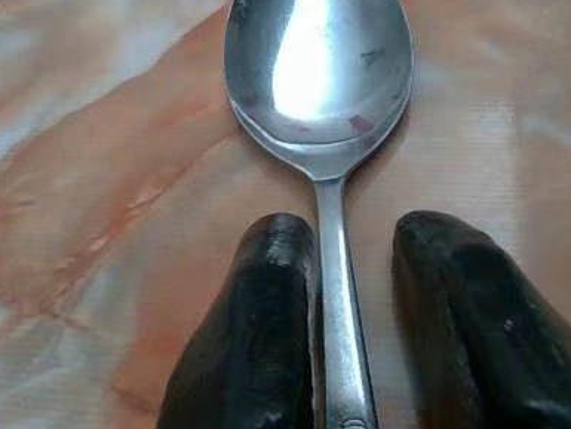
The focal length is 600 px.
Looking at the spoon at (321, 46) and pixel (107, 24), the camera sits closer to the spoon at (321, 46).
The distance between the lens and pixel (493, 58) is 136 millimeters.
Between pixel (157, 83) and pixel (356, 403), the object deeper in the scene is pixel (157, 83).
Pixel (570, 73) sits 131 millimeters from the camera.
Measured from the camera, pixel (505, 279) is 79 millimeters away.
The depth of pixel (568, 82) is 130 millimeters.
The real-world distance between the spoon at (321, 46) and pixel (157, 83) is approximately 43 millimeters.
